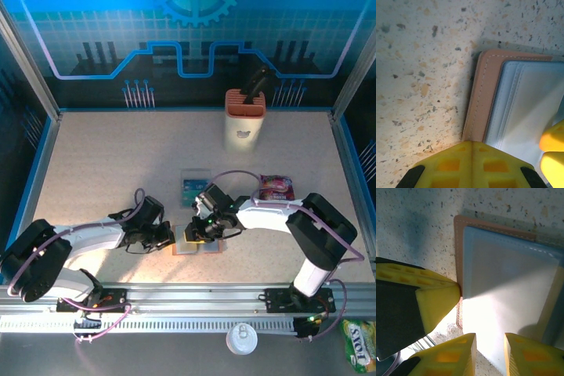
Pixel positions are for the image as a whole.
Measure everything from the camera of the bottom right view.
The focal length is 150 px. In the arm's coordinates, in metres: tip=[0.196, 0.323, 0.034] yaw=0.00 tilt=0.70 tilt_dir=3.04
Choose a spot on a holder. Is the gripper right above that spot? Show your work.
Holder: pixel (510, 273)
Going straight down, the gripper lands at: (499, 332)
Offset right in the picture ≈ 0.007 m
Offset up in the picture ≈ 0.041 m
Picture right, in the arm's axes = (cos(yaw), sin(yaw)) = (cos(0.00), sin(0.00)) = (1.000, 0.000)
Picture up, in the arm's axes = (-sin(yaw), cos(yaw)) = (0.000, 1.000)
Move = offset right × picture right + offset up × picture up = 0.007 × (1.000, 0.000) + 0.041 × (0.000, 1.000) = (0.007, 0.041) m
Target = tip + move = (0.196, 0.323) + (0.007, 0.041) = (0.203, 0.364) m
Distance to move = √(0.007² + 0.041²) = 0.042 m
Lined up (within 0.02 m)? 0.042 ≥ 0.02, so no
